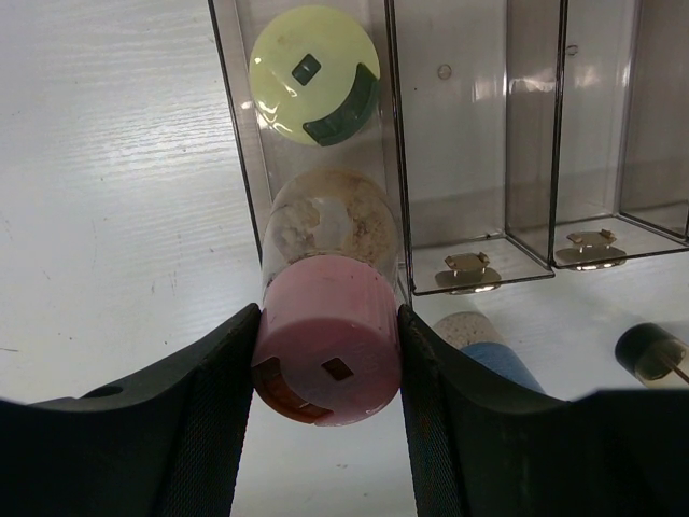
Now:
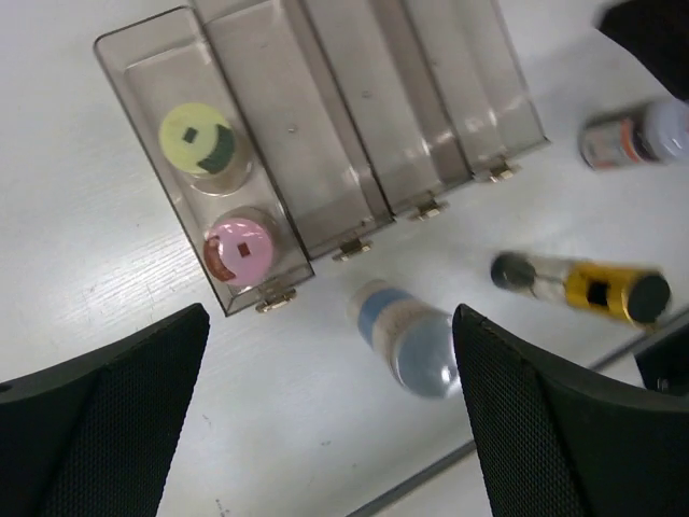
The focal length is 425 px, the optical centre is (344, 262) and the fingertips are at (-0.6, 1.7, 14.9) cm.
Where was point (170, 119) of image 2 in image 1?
[281, 28]
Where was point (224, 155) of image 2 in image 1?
[350, 120]
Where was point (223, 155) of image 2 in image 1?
[348, 120]
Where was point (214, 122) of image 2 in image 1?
[356, 59]
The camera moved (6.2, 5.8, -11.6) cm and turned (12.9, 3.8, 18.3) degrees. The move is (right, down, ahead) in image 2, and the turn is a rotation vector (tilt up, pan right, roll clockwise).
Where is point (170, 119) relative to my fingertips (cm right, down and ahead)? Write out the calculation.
Match in image 1: (281, 28)
Lens distortion: small
Corrected for the turn = (281, 28) rotated by (-12.9, -3.8, -18.3) degrees = (207, 169)
Parallax in y = 169 − 119 = 50 px
Pixels from centre = 169 − 262 = -93 px
Depth = (focal length × move down − pixels from centre × move ahead) / parallax = (425 × 5.8 − (-93) × (-11.6)) / 50 = (2465 − 1078.8) / 50 = 1386.2 / 50 = 27.7 cm
Right of the camera ≈ -11.4 cm
Down from the camera ≈ -9.4 cm
From the fingertips = (right, down, depth) − fingertips = (-11.4, -9.4, 27.7) − (-0.6, 1.7, 14.9) = (-10.8, -11.1, 12.8) cm
Between the fingers? no
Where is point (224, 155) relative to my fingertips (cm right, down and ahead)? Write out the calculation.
Match in image 1: (350, 120)
Lens distortion: small
Corrected for the turn = (350, 120) rotated by (-12.9, -3.8, -18.3) degrees = (294, 228)
Parallax in y = 228 − 155 = 73 px
Pixels from centre = 228 − 262 = -34 px
Depth = (focal length × move down − pixels from centre × move ahead) / parallax = (425 × 5.8 − (-34) × (-11.6)) / 73 = (2465 − 394.4) / 73 = 2070.6 / 73 = 28.4 cm
Right of the camera = (x − centre x) × depth / focal length = (224 − 344) × 28.4 / 425 = -8.0 cm
Down from the camera = (y − centre y) × depth / focal length = (155 − 262) × 28.4 / 425 = -7.2 cm
From the fingertips = (right, down, depth) − fingertips = (-8.0, -7.2, 28.4) − (-0.6, 1.7, 14.9) = (-7.4, -8.9, 13.5) cm
Between the fingers? no
